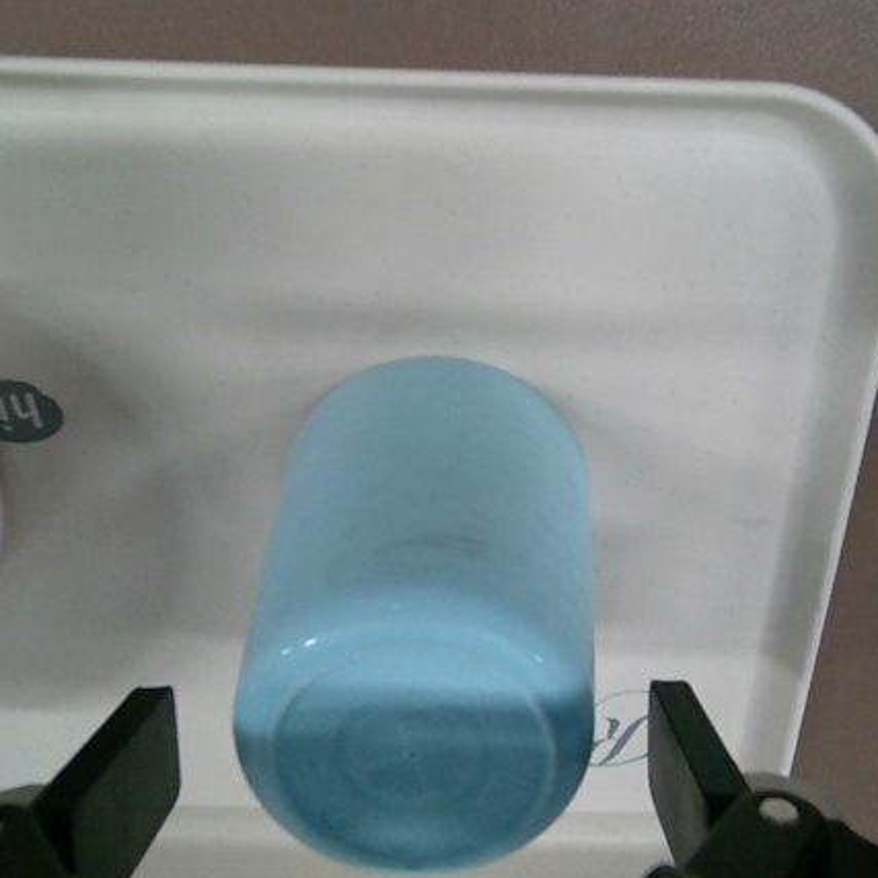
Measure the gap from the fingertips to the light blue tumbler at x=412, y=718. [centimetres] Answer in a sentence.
Measured at the fingertips, my distance to the light blue tumbler at x=412, y=718 is 5.1 centimetres.
